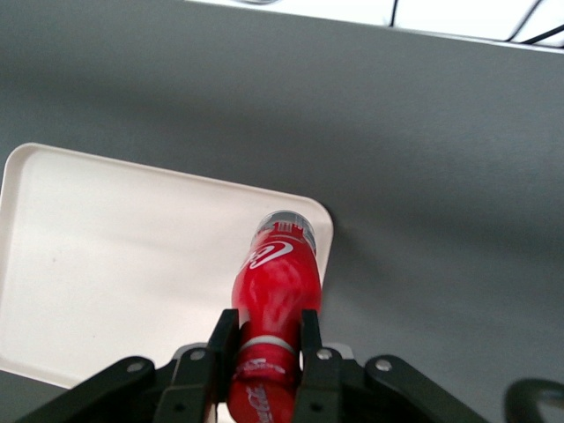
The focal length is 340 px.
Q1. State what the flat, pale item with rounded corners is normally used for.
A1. Holding or carrying things

Q2. What's the depth of the bottle at [274, 299] in this frame?
A2. 15.1 centimeters

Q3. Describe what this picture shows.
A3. A black gripper holds a red bottle with white markings over the edge of a cream-coloured tray on a grey surface.

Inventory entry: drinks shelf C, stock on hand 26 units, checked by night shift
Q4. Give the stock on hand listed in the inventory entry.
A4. 26 units

Q5. How much is the distance from the tray at [106, 263] to the bottle at [274, 299]?
A5. 31.1 centimeters

